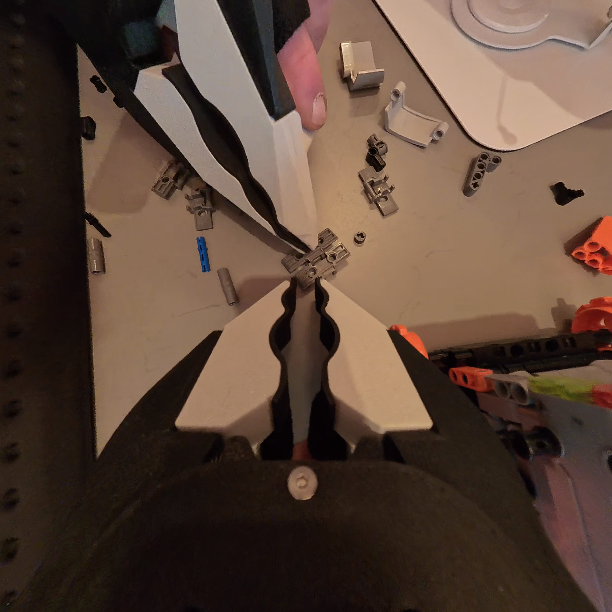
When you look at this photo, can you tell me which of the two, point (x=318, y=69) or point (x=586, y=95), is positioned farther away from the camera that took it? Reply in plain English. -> In terms of distance to the camera, between point (x=318, y=69) and point (x=586, y=95) the larger belongs to point (x=586, y=95).
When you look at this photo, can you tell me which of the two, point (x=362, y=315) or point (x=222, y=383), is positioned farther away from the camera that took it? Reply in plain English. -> In terms of distance to the camera, between point (x=362, y=315) and point (x=222, y=383) the larger belongs to point (x=362, y=315).
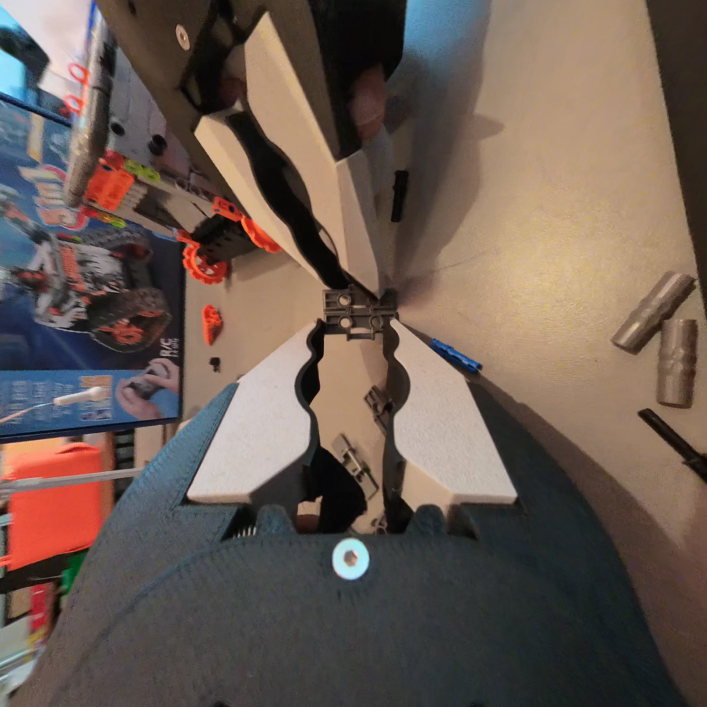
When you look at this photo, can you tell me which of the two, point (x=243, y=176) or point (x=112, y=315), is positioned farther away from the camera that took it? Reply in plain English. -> In terms of distance to the camera, between point (x=243, y=176) and point (x=112, y=315) the larger belongs to point (x=112, y=315).
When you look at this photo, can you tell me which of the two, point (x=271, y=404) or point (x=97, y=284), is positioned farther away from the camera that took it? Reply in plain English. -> In terms of distance to the camera, between point (x=271, y=404) and point (x=97, y=284) the larger belongs to point (x=97, y=284).
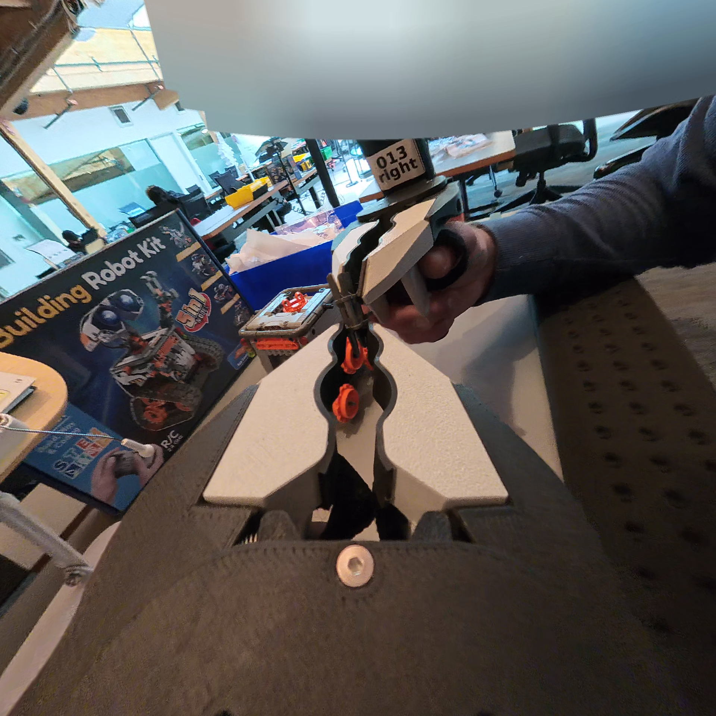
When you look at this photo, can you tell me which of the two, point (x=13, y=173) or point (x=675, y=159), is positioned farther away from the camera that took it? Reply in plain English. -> In terms of distance to the camera, between point (x=13, y=173) and point (x=675, y=159) the larger belongs to point (x=13, y=173).
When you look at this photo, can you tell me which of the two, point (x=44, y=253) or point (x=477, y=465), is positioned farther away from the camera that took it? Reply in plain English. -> In terms of distance to the camera, between point (x=44, y=253) and point (x=477, y=465) the larger belongs to point (x=44, y=253).
